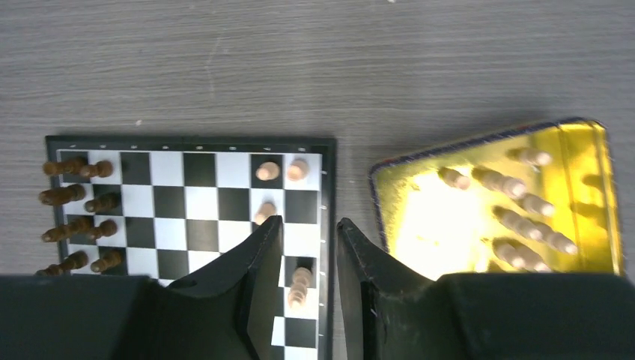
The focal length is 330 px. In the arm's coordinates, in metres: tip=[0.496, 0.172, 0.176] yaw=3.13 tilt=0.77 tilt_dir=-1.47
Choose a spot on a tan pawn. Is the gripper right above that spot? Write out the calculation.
Tan pawn: at (298, 168)
Going straight down, the gripper lands at: (326, 187)
Gap right in the picture ≈ -0.024 m
Gap up in the picture ≈ 0.018 m
Picture right, in the arm's axes = (cos(yaw), sin(yaw)) = (cos(3.13), sin(3.13)) = (-1.000, 0.012)
Picture up, in the arm's axes = (-sin(yaw), cos(yaw)) = (-0.012, -1.000)
Move = gap right · picture right + gap up · picture up = -0.024 · (-1.000, 0.012) + 0.018 · (-0.012, -1.000) = (0.024, -0.018) m
New position = tip + move = (0.496, 0.172) + (0.024, -0.018) = (0.520, 0.154) m
Length of the move = √(0.024² + (-0.018)²) = 0.030 m
Lined up (within 0.02 m)? 0.030 ≥ 0.02, so no
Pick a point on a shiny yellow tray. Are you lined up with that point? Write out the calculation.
Shiny yellow tray: at (439, 225)
Going straight down, the gripper lands at: (326, 187)
Gap right in the picture ≈ 0.104 m
Gap up in the picture ≈ -0.035 m
Picture right, in the arm's axes = (cos(yaw), sin(yaw)) = (cos(3.13), sin(3.13)) = (-1.000, 0.012)
Picture up, in the arm's axes = (-sin(yaw), cos(yaw)) = (-0.012, -1.000)
Move = gap right · picture right + gap up · picture up = 0.104 · (-1.000, 0.012) + (-0.035) · (-0.012, -1.000) = (-0.104, 0.036) m
New position = tip + move = (0.496, 0.172) + (-0.104, 0.036) = (0.392, 0.208) m
Length of the move = √((-0.104)² + 0.036²) = 0.110 m
Lined up (within 0.02 m)? 0.110 ≥ 0.02, so no
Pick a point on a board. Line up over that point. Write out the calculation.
Board: at (188, 185)
Going straight down, the gripper lands at: (326, 187)
Gap right in the picture ≈ -0.130 m
Gap up in the picture ≈ 0.000 m
Picture right, in the arm's axes = (cos(yaw), sin(yaw)) = (cos(3.13), sin(3.13)) = (-1.000, 0.012)
Picture up, in the arm's axes = (-sin(yaw), cos(yaw)) = (-0.012, -1.000)
Move = gap right · picture right + gap up · picture up = -0.130 · (-1.000, 0.012) + 0.000 · (-0.012, -1.000) = (0.130, -0.002) m
New position = tip + move = (0.496, 0.172) + (0.130, -0.002) = (0.626, 0.170) m
Length of the move = √(0.130² + (-0.002)²) = 0.130 m
Lined up before moving (within 0.02 m)? 0.130 ≥ 0.02, so no
